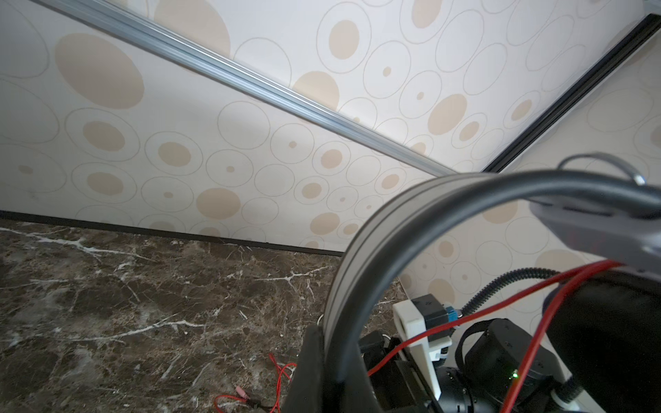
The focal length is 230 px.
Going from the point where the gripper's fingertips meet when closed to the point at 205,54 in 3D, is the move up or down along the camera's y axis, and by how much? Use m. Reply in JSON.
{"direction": "up", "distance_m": 0.276}

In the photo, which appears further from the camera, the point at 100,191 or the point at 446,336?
the point at 100,191

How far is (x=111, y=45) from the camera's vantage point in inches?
13.77

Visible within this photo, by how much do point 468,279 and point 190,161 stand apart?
0.904 meters

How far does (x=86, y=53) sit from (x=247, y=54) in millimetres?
233

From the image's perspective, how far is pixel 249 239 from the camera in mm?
727

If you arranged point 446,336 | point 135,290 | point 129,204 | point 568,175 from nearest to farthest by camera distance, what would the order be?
point 568,175 → point 446,336 → point 135,290 → point 129,204

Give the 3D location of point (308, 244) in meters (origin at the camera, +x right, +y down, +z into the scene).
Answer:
(-0.067, 0.127, 0.833)

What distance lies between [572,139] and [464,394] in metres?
0.758

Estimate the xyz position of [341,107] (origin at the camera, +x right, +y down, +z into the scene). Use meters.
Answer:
(0.030, -0.206, 0.511)

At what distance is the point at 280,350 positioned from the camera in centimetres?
54.1

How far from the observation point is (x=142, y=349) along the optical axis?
421 mm

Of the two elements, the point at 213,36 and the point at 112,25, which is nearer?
the point at 112,25

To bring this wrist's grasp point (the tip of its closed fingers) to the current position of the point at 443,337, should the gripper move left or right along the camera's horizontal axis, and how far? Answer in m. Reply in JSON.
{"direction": "right", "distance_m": 0.117}

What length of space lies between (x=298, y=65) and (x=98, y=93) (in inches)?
13.35

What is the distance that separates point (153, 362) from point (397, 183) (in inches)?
28.03

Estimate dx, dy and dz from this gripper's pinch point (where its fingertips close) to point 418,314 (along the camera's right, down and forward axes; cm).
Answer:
(9.1, 4.9, 13.5)

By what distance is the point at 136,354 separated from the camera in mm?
414

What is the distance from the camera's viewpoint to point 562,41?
1.766 feet

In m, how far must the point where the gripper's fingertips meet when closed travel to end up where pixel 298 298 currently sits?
0.600

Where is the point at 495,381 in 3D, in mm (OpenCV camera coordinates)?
(174, 169, 238)

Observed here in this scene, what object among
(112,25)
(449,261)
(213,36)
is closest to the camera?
(112,25)

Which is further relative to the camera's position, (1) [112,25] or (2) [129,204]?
(2) [129,204]

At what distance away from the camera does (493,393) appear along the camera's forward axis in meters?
0.241

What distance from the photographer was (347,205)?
2.464 ft

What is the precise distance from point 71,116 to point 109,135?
52mm

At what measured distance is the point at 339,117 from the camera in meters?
0.493
